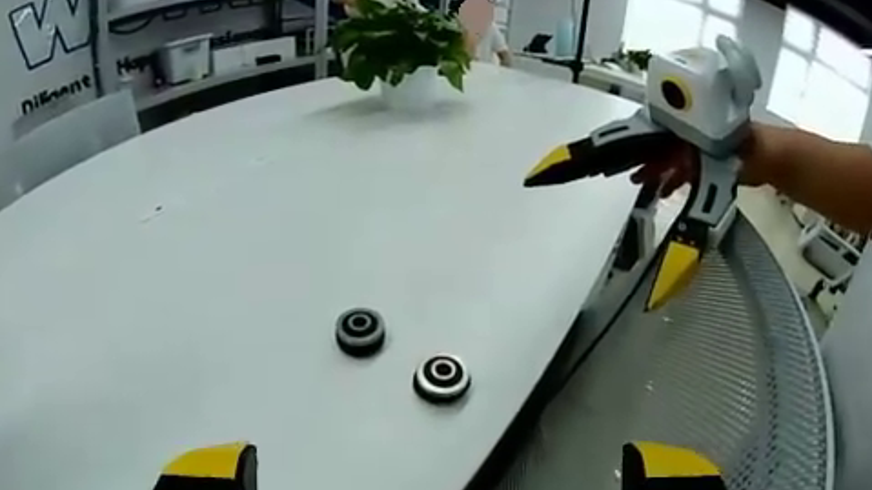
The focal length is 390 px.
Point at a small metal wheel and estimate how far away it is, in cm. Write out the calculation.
Location: (359, 328)
Endpoints: (335, 332), (385, 332)
Span in pixels = 385 - 335 = 50 px
Real span ≈ 4.2 cm
Distance = focal length · real span / span in pixels = 390 · 4.2 / 50 = 32.8 cm
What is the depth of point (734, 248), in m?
0.22
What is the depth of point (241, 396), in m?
0.27
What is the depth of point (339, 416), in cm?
26.9
